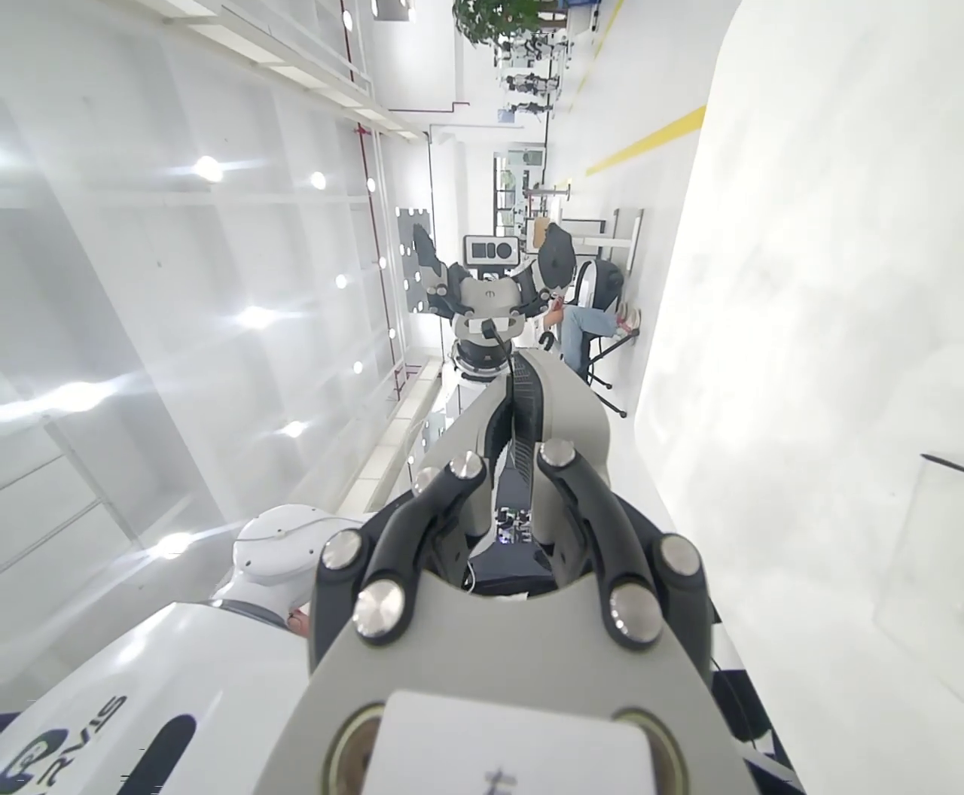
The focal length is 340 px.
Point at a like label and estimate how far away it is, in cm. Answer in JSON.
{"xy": [511, 741], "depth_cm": 4.4}
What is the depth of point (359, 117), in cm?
573.2
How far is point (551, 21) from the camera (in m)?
4.216
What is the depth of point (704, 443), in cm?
37.9
